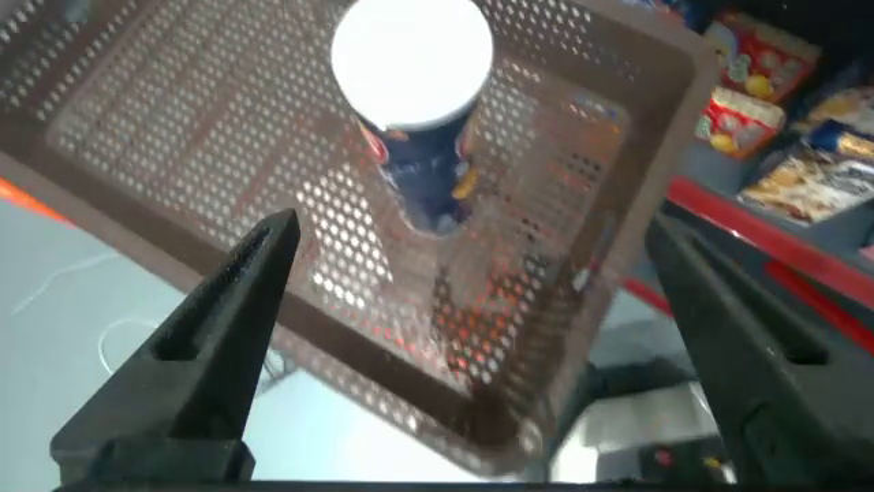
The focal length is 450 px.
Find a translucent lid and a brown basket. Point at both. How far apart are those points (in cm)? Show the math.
Translucent lid: pixel (411, 49), depth ≈ 20.3 cm
Brown basket: pixel (178, 125), depth ≈ 42.0 cm
Difference across the image ≈ 23.3 cm
Depth difference = 42.0 - 20.3 = 21.7 cm
Total distance = √(difference across the image² + depth difference²) = √(23.3² + 21.7²) = 31.8 cm
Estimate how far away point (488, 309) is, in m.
0.389
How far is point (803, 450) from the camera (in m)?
0.073
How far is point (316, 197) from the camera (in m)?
0.408
